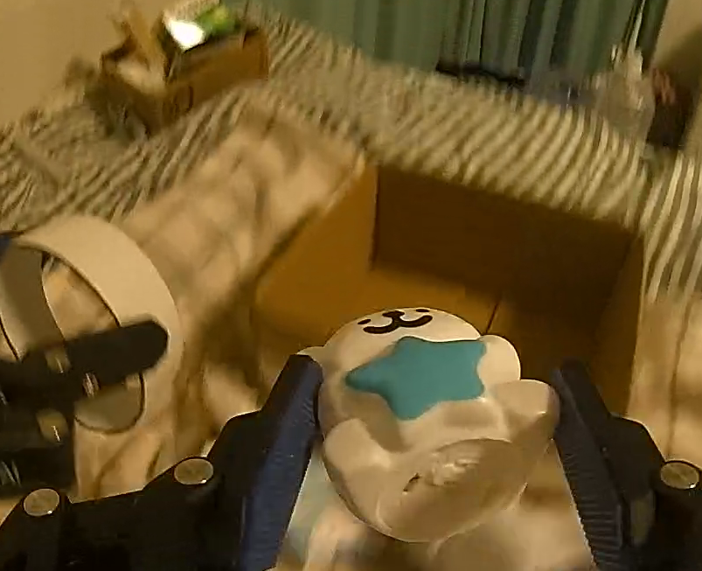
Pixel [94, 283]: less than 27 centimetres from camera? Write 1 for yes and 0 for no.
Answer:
1
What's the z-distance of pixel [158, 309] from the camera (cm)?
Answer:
18.6 centimetres.
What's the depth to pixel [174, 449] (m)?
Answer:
0.347 metres.
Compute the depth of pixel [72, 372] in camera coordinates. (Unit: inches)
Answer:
5.4 inches.
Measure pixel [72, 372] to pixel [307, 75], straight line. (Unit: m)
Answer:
0.549 metres.
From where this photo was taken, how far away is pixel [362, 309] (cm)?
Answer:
45.4 centimetres.
